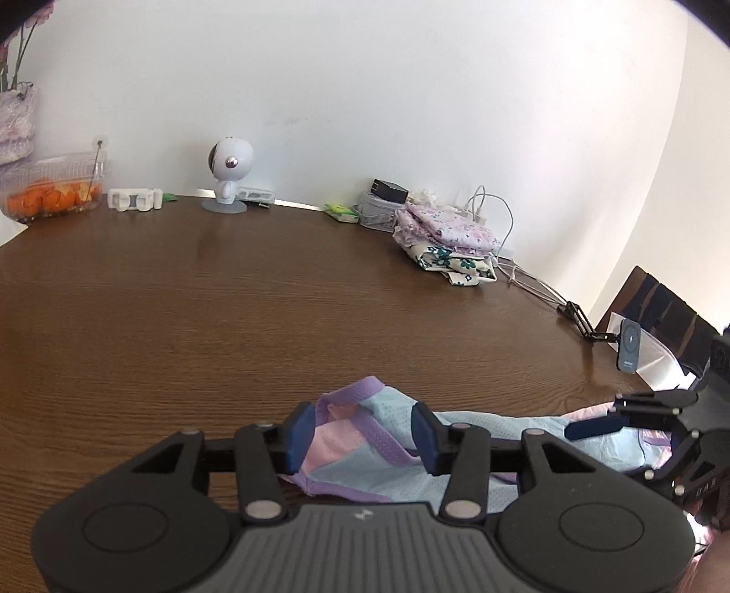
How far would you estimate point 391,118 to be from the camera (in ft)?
1.98

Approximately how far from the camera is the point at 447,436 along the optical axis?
106 mm

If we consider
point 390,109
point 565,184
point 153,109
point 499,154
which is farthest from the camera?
point 565,184

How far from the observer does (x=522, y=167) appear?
2.491 ft

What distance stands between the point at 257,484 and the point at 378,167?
71.3 centimetres

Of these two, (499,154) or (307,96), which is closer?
(307,96)

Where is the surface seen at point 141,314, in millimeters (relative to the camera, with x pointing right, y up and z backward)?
(-203, 15, -262)

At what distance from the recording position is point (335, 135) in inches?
23.46

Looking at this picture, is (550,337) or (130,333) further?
(550,337)

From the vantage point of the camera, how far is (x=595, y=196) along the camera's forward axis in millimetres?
894

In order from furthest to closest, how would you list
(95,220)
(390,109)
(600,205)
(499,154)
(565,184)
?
1. (600,205)
2. (565,184)
3. (499,154)
4. (390,109)
5. (95,220)

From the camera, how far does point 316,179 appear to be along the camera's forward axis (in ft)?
2.11

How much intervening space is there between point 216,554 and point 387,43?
0.76 metres

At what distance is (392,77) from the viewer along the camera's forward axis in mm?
547

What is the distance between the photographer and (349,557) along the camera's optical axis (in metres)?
0.05

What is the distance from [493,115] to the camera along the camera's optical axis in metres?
0.65

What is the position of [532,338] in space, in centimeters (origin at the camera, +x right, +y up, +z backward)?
(25.4, -1.2, -47.3)

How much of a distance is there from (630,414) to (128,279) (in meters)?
0.50

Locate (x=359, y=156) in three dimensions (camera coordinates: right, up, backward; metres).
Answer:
(-0.010, 0.362, -0.640)

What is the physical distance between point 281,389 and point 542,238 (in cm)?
97.9

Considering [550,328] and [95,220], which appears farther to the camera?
[550,328]

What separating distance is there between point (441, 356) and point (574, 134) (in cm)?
88.5

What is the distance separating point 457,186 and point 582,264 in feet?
2.23
